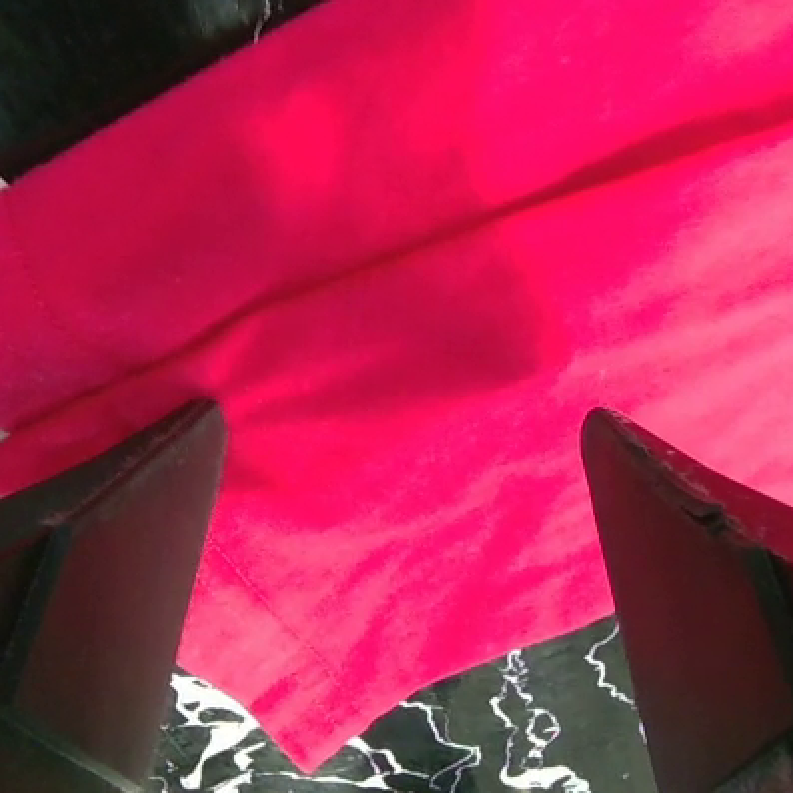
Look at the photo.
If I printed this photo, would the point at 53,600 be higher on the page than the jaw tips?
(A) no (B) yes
(A)
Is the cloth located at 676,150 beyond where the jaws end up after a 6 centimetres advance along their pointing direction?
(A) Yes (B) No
(B)
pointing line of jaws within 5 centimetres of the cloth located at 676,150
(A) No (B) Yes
(A)
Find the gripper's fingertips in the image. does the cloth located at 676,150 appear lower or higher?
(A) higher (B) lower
(A)
